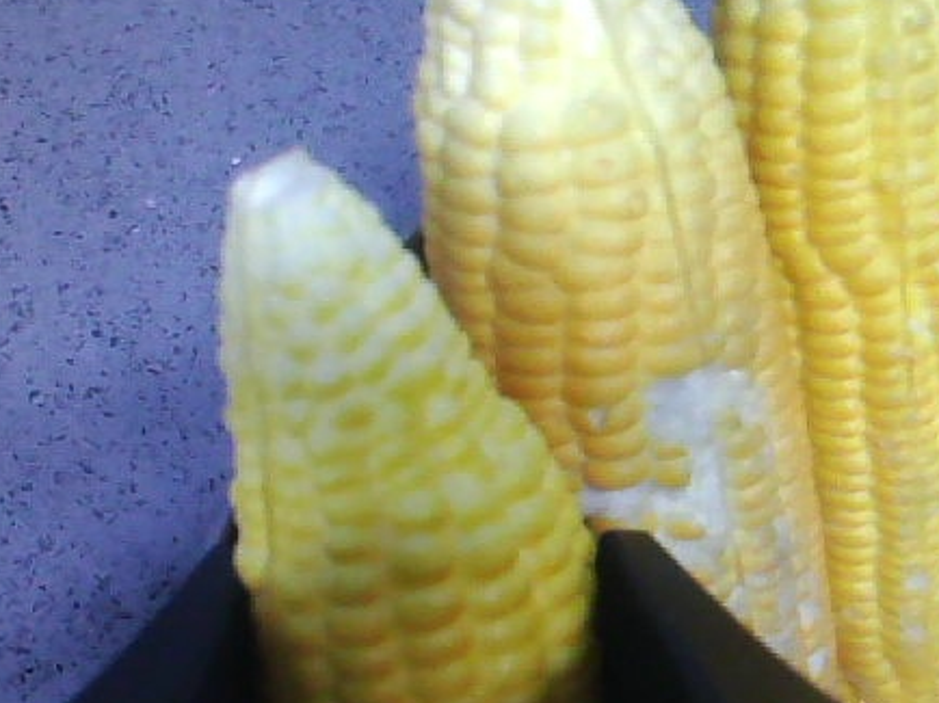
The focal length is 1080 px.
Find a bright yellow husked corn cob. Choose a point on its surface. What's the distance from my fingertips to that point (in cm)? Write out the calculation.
Where the fingertips would meet: at (429, 612), depth ~ 12.0 cm
Bright yellow husked corn cob: at (418, 548), depth ~ 10.6 cm
Forward = object depth - fingertip depth = 10.6 - 12.0 = -1.4 cm
Right of the fingertips ~ -0.1 cm
Down from the fingertips ~ -1.0 cm
Distance = sqrt(forward**2 + right**2 + down**2) = sqrt((-1.4)**2 + (-0.1)**2 + (-1.0)**2) = 1.7 cm
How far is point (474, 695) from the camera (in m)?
0.101
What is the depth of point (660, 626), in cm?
9.5
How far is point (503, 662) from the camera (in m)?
0.101
